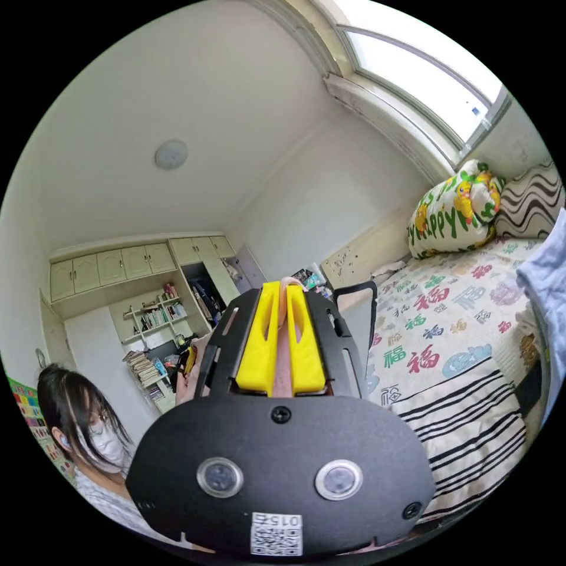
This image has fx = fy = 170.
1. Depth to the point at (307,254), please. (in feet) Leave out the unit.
8.7
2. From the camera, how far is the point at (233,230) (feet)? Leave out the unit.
11.2
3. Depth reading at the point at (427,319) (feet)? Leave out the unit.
1.9
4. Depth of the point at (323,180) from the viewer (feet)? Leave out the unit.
7.3
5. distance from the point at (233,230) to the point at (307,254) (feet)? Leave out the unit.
6.0
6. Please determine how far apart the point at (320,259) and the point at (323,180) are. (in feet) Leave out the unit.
4.1
